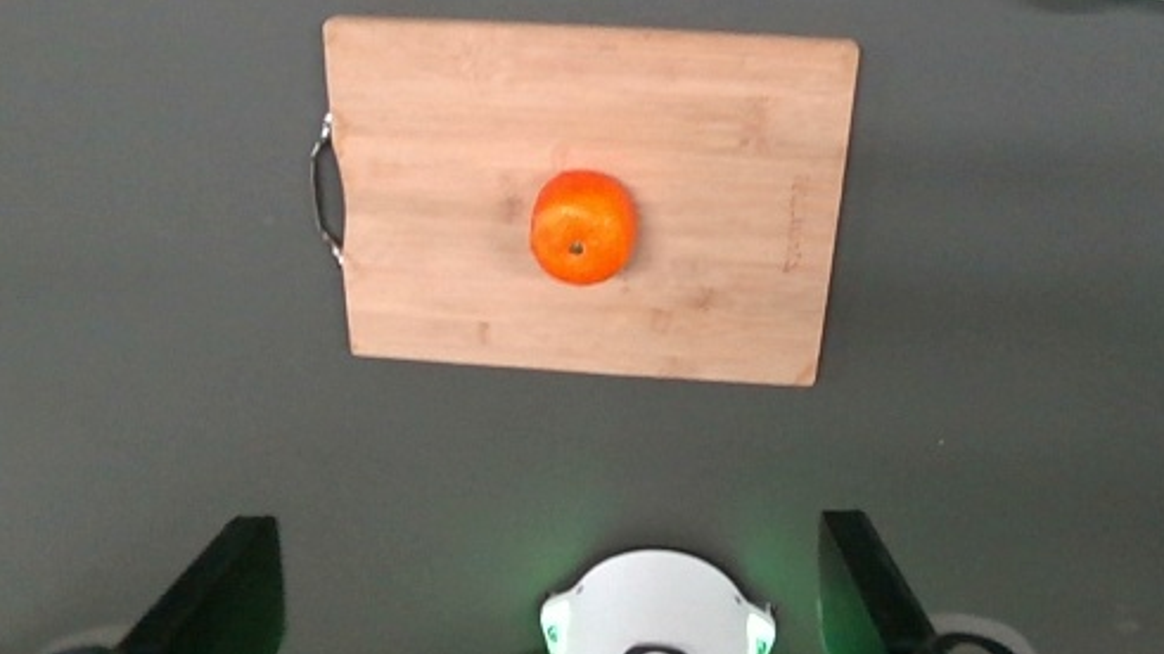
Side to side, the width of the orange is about 2.5 in.
